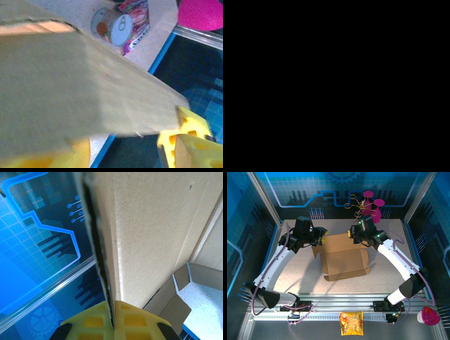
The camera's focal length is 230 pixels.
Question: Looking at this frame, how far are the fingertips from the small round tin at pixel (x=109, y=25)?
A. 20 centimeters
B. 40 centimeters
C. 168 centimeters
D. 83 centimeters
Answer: B

